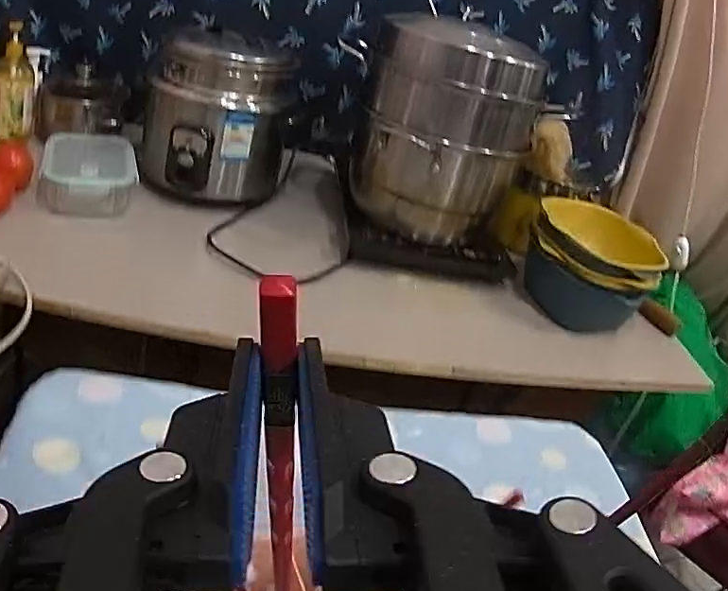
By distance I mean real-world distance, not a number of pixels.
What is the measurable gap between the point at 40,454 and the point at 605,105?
1.139 metres

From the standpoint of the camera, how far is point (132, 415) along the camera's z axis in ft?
1.859

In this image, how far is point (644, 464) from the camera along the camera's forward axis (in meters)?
1.071

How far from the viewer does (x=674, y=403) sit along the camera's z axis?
97.9cm

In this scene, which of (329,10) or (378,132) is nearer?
(378,132)

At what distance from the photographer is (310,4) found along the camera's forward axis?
39.39 inches

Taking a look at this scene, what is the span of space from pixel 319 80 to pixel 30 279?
0.712m

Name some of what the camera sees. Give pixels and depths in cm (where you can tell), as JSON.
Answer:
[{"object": "counter", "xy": [182, 251], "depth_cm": 78.8}, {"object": "red chopstick", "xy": [279, 497]}]

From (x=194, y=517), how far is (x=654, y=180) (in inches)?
49.91

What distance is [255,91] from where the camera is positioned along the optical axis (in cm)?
83.7

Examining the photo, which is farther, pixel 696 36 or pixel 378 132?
pixel 696 36

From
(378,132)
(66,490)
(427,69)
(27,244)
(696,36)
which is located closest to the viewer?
(66,490)

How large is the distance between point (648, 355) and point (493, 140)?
0.437 metres

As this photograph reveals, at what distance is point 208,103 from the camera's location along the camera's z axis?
80.6 cm

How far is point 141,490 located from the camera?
7.2cm

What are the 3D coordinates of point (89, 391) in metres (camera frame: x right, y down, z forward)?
(-0.290, 0.113, 0.574)

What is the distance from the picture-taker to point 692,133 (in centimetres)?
104.3

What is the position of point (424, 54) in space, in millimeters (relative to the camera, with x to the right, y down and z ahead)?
(92, -329, 755)
